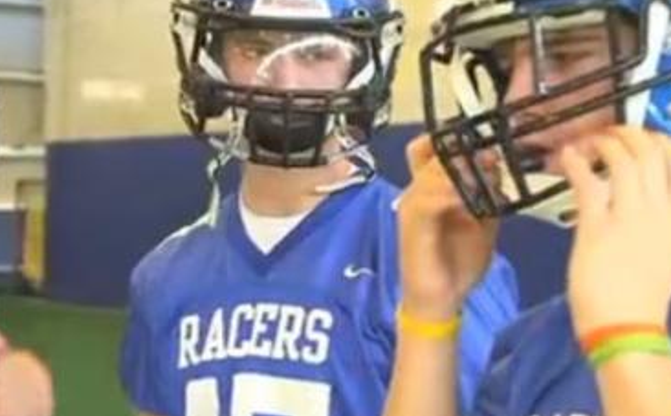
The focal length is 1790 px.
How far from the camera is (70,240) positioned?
1020cm

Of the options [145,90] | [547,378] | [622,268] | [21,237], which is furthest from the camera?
[21,237]

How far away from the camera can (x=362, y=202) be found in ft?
6.97

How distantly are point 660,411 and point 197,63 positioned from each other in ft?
3.55

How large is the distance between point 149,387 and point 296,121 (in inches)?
15.6

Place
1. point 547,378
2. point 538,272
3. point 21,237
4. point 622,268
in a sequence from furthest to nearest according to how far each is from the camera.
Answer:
point 21,237 → point 538,272 → point 547,378 → point 622,268

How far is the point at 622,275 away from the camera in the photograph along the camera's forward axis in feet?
4.11

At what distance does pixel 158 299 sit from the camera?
2172mm

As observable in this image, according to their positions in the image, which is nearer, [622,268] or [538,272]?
[622,268]

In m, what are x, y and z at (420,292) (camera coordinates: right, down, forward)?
(0.07, 0.07, 1.57)

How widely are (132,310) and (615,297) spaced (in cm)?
109

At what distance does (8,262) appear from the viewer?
453 inches

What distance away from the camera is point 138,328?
87.1 inches

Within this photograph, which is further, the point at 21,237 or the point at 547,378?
the point at 21,237

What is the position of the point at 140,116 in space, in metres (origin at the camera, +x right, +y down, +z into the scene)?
(-1.03, -0.48, 9.41)

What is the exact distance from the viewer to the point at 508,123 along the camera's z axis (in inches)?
53.4

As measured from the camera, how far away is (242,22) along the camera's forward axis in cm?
210

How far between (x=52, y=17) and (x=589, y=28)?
9403mm

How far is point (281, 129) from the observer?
205 cm

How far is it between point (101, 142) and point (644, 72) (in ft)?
28.1

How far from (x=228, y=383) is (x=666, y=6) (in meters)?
0.86

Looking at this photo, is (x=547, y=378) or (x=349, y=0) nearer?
(x=547, y=378)

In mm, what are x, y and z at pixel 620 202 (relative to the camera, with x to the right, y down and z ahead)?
(201, -4, 1273)
